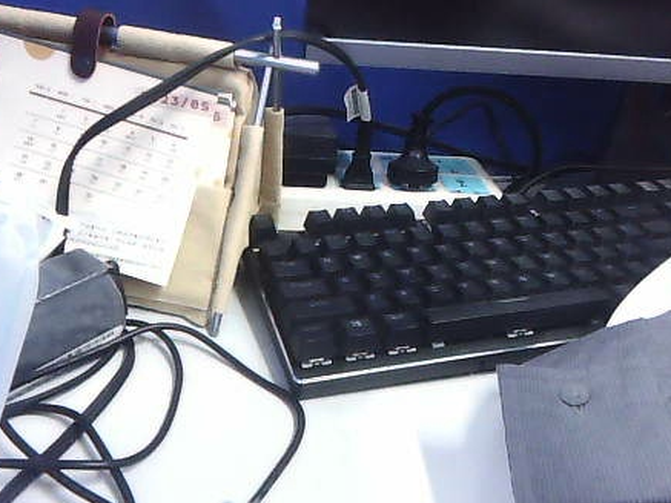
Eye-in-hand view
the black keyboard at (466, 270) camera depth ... 415 millimeters
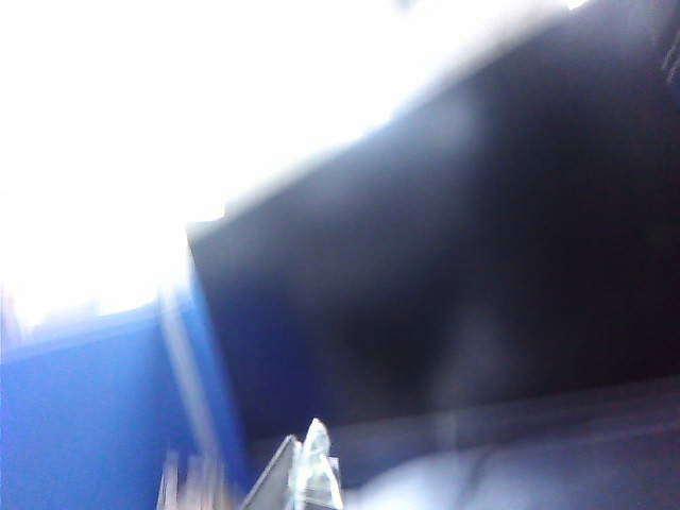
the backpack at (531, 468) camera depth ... 491 millimeters
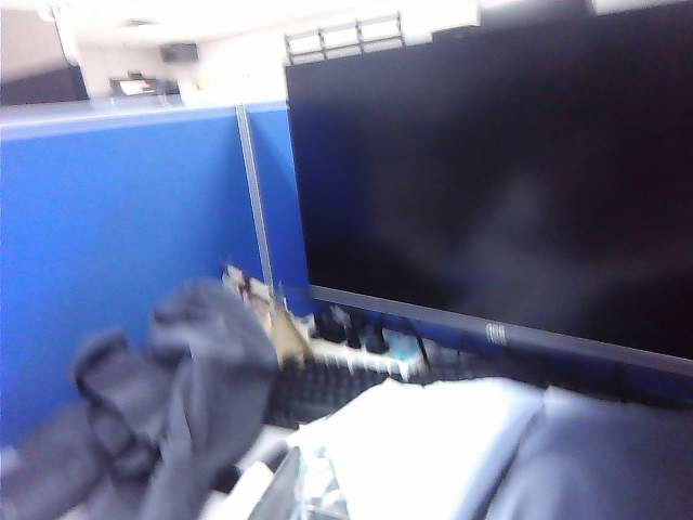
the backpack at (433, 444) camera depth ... 483 millimeters
